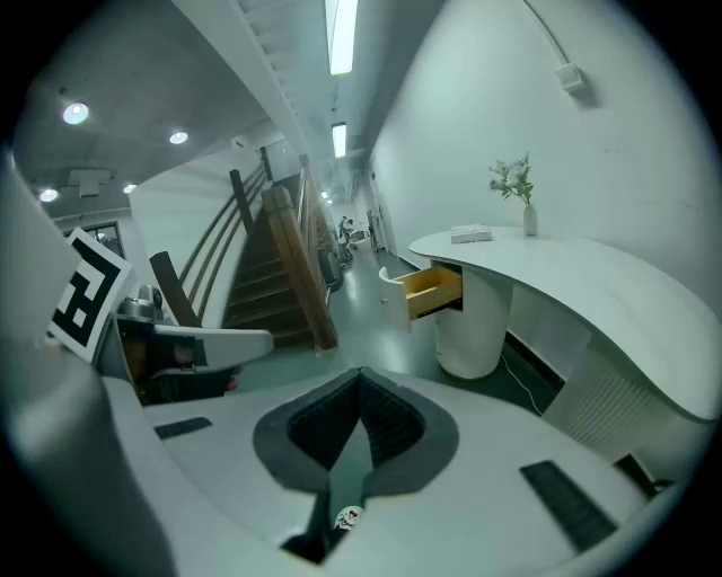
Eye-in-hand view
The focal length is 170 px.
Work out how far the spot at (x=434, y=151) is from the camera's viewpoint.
1.10 meters
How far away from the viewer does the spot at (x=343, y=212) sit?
4.54 meters
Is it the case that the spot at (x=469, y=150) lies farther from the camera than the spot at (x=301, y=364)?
no
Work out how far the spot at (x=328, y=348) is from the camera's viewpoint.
1.40 meters
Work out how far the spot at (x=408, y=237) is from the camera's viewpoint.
2.36 meters
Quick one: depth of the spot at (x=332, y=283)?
2.52 meters
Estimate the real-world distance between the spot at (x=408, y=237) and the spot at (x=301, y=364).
2.09 meters
